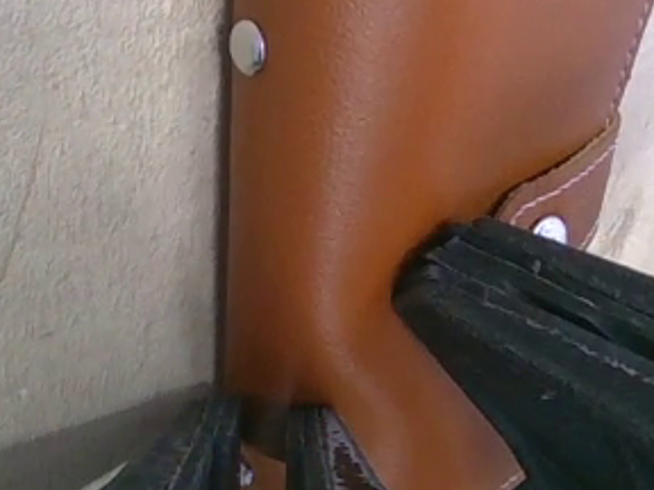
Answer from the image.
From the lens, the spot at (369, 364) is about 0.151 m away.
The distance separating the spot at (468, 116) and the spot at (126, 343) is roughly 0.057 m.
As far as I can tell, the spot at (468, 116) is 0.137 m from the camera.
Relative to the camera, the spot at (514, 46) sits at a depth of 0.136 m.
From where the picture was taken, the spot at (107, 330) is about 0.132 m away.
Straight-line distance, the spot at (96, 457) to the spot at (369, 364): 0.043 m.
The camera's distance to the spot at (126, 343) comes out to 0.136 m.
